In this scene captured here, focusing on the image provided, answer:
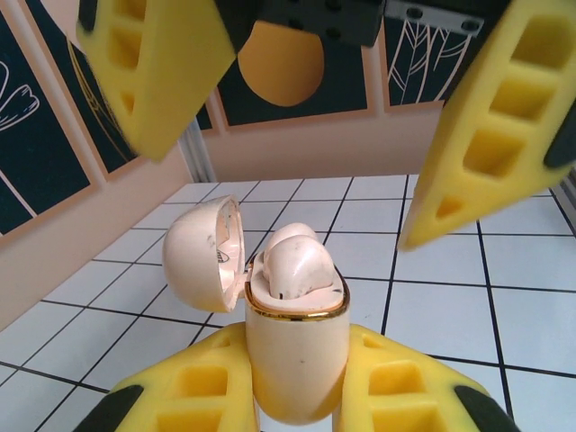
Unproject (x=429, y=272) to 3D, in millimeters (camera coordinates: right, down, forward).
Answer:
(167, 63, 412)

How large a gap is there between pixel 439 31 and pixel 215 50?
23.02 inches

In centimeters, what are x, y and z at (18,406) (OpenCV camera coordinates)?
(-27.7, 19.5, 36.6)

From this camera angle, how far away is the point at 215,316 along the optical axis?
1.386 feet

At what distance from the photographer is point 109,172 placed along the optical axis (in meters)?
0.648

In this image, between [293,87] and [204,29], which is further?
[293,87]

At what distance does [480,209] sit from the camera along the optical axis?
0.268ft

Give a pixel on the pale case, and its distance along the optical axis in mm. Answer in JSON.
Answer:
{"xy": [297, 352], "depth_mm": 65}

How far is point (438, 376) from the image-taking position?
0.212 feet

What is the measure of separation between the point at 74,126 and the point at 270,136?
37.0 centimetres

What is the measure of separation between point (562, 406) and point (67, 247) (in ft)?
2.124

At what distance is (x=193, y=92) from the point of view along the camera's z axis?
11.8 centimetres

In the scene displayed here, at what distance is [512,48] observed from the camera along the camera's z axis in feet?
0.238

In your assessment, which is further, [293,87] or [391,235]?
[293,87]

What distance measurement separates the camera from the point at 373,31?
0.130 meters

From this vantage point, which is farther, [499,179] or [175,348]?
[175,348]

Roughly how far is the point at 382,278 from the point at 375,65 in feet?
1.342

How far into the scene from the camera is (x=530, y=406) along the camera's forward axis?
26.4cm
